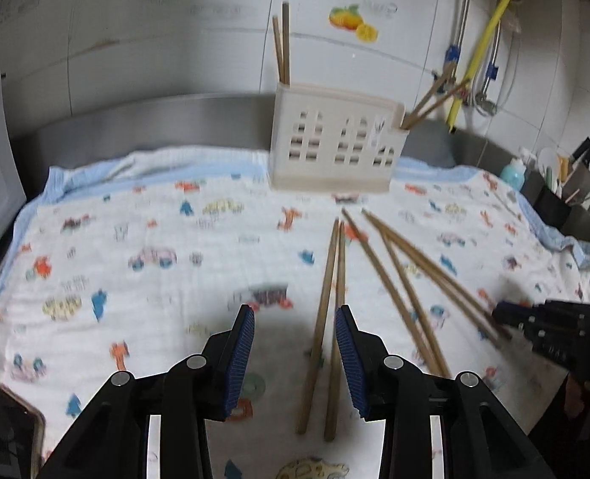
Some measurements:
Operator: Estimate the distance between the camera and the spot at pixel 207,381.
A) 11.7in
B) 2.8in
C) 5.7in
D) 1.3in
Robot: B
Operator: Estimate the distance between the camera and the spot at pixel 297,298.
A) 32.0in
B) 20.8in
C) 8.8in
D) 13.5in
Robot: C
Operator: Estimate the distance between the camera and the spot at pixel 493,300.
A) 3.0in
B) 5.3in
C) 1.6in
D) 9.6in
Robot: D
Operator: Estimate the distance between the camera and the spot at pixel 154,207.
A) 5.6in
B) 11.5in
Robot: B
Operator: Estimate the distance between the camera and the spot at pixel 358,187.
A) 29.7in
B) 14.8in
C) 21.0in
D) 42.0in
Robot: B
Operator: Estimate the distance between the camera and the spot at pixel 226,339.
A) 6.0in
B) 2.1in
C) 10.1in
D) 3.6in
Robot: D
